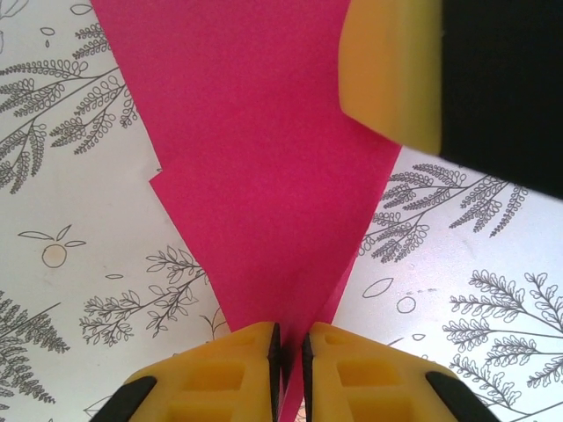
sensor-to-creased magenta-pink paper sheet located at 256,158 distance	4.4 in
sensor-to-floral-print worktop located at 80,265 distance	4.5 in
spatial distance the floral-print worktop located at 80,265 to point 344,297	3.5 in
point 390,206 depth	4.4 in
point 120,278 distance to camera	4.5 in
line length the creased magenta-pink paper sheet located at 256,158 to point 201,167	0.7 in
